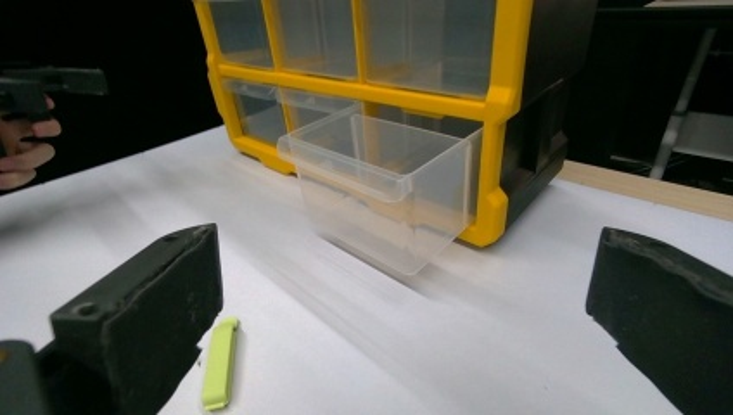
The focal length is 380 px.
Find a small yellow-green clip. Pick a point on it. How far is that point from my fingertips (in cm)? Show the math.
Where the fingertips would meet: at (395, 229), depth ~ 11.2 cm
Small yellow-green clip: at (220, 360), depth ~ 22.9 cm
Ahead = object depth - fingertip depth = 22.9 - 11.2 = 11.7 cm
Right of the fingertips ~ -9.8 cm
Down from the fingertips ~ 8.7 cm
Distance = sqrt(ahead**2 + right**2 + down**2) = sqrt(11.7**2 + (-9.8)**2 + 8.7**2) = 17.6 cm
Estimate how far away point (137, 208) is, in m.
0.426
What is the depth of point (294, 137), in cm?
28.3
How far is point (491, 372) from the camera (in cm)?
21.4
